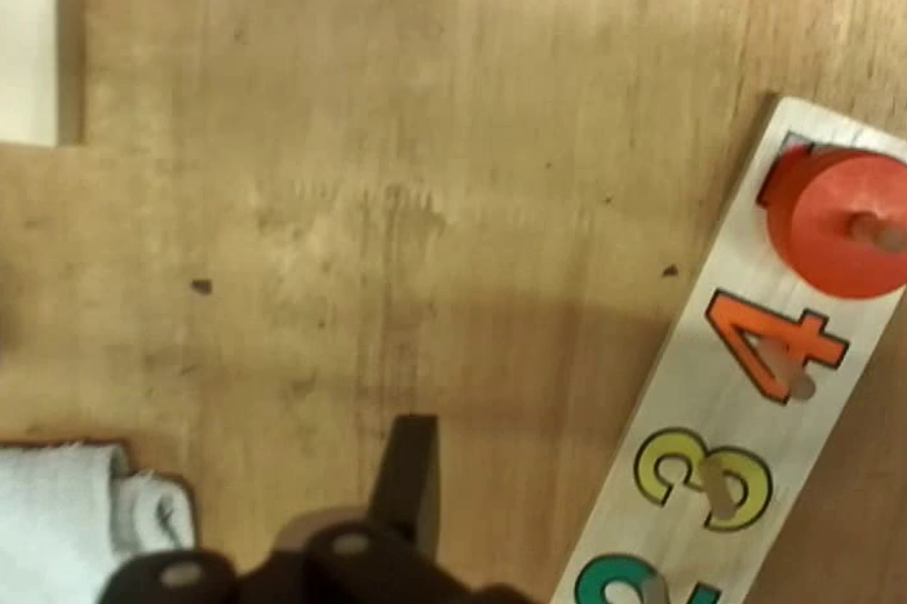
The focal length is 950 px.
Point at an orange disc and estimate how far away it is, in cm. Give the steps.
Location: (843, 195)
Opposite edges: (847, 298), (851, 149)
Size in pixels = sqrt((851 - 847)^2 + (298 - 149)^2) = 149 px
Physical size ≈ 3.8 cm
Distance from the camera = focal length * physical size / size in pixels = 950 * 3.8 / 149 = 24.2 cm
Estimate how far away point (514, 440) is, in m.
0.29
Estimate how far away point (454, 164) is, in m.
0.28
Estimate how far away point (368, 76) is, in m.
0.27
